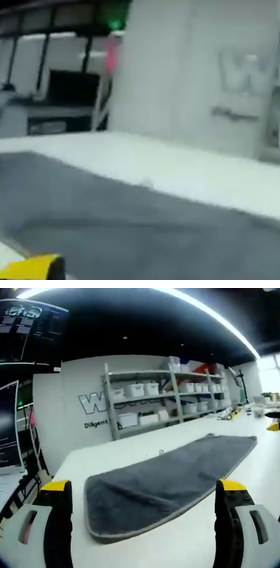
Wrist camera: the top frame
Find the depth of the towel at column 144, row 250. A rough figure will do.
0.3 m.
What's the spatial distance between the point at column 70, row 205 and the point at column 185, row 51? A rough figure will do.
2.7 m.
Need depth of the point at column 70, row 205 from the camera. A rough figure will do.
0.4 m.
